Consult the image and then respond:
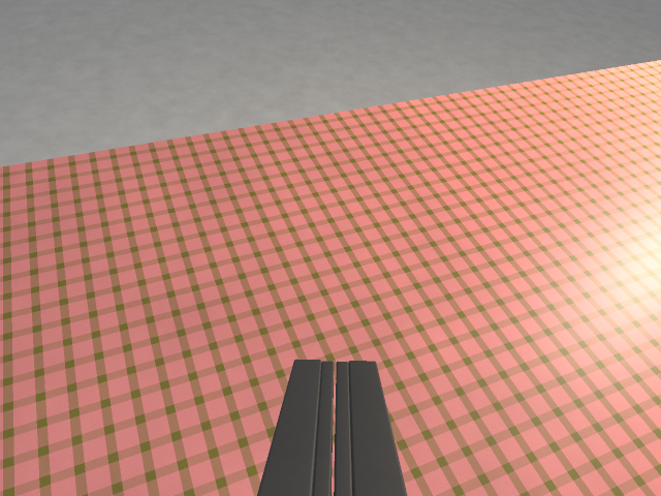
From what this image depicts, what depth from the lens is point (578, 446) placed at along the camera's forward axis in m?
0.227

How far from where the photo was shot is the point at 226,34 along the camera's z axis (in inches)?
82.16

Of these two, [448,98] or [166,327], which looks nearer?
[166,327]

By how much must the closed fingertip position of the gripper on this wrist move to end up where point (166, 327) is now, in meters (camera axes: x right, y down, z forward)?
(-0.081, 0.006, 0.150)

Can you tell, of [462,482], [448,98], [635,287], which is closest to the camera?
[462,482]

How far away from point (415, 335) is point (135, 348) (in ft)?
0.445

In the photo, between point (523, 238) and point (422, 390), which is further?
point (523, 238)

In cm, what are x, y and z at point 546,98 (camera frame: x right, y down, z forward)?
(18.3, -12.6, 43.8)

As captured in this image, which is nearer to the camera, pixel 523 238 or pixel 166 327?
pixel 166 327

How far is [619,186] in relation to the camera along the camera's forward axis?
361 millimetres

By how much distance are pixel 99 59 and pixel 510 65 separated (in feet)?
5.185

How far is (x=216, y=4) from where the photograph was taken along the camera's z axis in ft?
7.469

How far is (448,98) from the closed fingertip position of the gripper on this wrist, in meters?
0.369

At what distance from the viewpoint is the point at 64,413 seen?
219 millimetres

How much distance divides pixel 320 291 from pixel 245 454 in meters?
0.092

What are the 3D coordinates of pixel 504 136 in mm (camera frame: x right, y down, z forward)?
(132, -84, 392)

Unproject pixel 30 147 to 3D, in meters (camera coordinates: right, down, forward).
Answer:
(-0.868, -0.291, 1.499)

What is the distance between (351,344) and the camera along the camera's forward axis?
0.254 meters

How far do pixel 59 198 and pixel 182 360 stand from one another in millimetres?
140

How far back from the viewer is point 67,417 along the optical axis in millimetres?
218

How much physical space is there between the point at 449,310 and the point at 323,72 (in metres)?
1.800

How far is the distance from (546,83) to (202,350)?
1.250 feet

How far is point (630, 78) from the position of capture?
18.76 inches

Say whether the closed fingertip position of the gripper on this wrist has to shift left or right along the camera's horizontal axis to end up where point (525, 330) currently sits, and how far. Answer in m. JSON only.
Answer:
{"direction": "right", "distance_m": 0.100}

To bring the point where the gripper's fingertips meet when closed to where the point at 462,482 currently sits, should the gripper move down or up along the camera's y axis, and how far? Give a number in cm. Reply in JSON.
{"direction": "down", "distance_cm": 6.4}

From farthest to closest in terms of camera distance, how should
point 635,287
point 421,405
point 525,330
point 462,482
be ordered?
point 635,287
point 525,330
point 421,405
point 462,482

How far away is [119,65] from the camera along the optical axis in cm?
185.4
